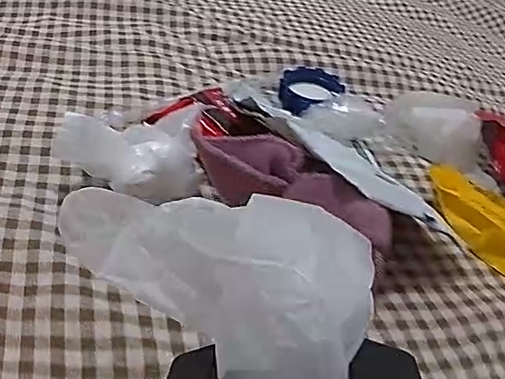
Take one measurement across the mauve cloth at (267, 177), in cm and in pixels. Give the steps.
Physical size: about 10.6 cm
Endpoints: (193, 135), (390, 247)
Apparent size = sqrt((390 - 193)^2 + (247 - 135)^2) = 227 px
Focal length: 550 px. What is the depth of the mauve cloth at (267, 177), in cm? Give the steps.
Distance from the camera = focal length * physical size / apparent size = 550 * 10.6 / 227 = 25.7 cm
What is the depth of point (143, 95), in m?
0.382
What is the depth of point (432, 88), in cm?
51.9
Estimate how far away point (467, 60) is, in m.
0.643
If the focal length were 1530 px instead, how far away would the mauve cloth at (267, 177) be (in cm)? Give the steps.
Distance from the camera = focal length * physical size / apparent size = 1530 * 10.6 / 227 = 71.4 cm
